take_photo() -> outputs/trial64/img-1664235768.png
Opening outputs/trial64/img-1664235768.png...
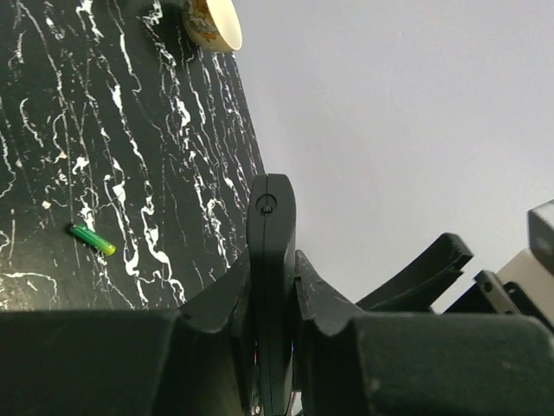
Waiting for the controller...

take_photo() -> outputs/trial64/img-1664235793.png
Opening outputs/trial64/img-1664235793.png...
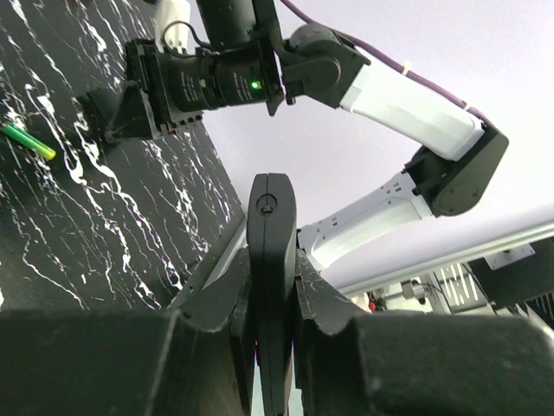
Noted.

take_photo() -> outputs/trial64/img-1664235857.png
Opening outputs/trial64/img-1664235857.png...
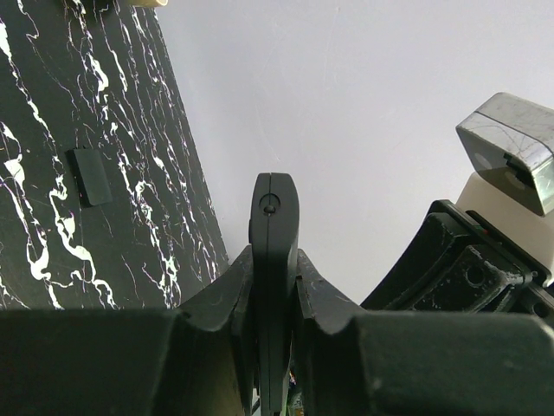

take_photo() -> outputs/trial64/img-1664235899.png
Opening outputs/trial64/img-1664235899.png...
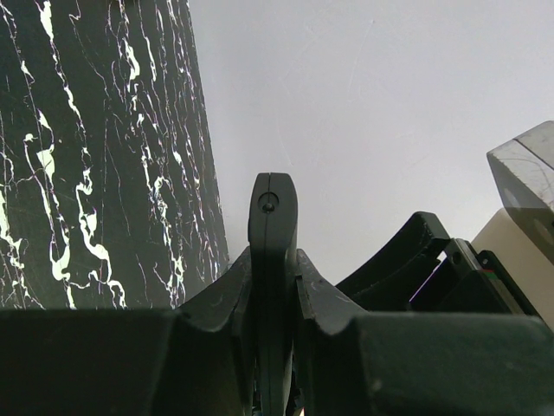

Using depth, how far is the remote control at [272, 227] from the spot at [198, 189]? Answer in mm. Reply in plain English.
Straight line: 482 millimetres.
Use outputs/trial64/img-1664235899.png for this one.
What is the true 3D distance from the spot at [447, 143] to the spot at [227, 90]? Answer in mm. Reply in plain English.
Around 459 millimetres.
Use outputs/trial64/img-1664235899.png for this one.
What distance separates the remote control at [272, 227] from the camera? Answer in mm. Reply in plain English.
92 millimetres or so.
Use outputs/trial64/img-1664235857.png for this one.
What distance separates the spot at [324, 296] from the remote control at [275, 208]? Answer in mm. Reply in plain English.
Estimated: 27 millimetres.
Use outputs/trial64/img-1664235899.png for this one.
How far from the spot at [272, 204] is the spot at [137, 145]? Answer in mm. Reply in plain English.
Somewhere around 319 millimetres.
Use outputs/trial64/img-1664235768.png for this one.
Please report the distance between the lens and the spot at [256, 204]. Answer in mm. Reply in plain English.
94 millimetres.
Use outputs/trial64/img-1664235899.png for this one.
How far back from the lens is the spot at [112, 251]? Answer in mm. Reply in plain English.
Roughly 305 millimetres from the viewpoint.
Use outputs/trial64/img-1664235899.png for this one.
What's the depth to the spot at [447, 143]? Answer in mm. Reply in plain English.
682 millimetres, roughly.
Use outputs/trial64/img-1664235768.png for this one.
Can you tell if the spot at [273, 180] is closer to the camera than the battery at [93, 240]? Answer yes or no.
Yes.
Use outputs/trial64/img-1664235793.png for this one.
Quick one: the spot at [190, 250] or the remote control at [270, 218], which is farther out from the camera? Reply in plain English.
My answer is the spot at [190, 250].
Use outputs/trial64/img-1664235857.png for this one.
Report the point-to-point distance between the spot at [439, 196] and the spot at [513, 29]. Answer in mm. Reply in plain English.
Around 338 millimetres, point to point.
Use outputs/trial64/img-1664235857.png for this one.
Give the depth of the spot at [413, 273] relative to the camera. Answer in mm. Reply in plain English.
About 172 millimetres from the camera.
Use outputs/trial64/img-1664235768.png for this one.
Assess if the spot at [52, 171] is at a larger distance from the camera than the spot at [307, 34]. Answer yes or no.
No.
